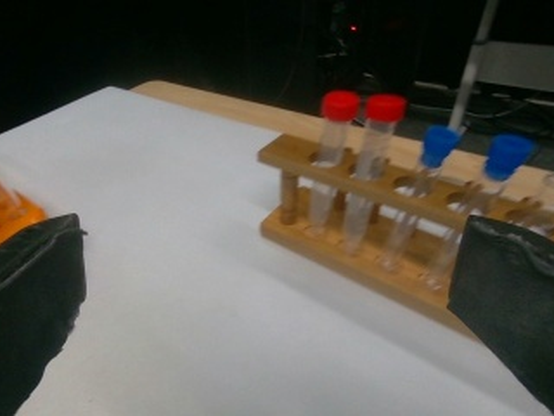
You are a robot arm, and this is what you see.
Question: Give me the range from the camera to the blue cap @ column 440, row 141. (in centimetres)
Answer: The camera is 19.9 centimetres from the blue cap @ column 440, row 141.

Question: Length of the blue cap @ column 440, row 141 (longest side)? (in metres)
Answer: It measures roughly 0.022 metres.

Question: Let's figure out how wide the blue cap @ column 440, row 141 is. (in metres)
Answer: It measures about 0.014 metres.

